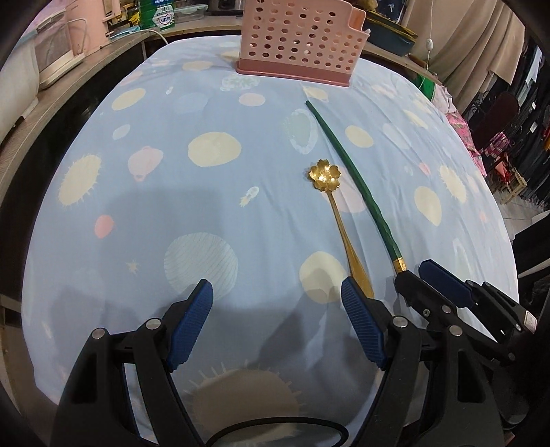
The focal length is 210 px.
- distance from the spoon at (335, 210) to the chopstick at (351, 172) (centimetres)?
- Straight line: 5 cm.
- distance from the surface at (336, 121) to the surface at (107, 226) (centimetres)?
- Straight line: 25 cm.
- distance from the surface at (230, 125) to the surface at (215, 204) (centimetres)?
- Straight line: 9 cm.
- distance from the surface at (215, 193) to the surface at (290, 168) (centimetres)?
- Straight line: 6 cm.
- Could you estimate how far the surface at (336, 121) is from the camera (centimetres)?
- Depth: 21 cm.
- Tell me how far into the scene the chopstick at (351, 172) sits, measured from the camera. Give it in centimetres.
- About 18 cm.
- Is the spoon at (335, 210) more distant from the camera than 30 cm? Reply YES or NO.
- NO
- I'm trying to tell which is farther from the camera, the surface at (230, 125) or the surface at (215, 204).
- The surface at (230, 125), by depth.
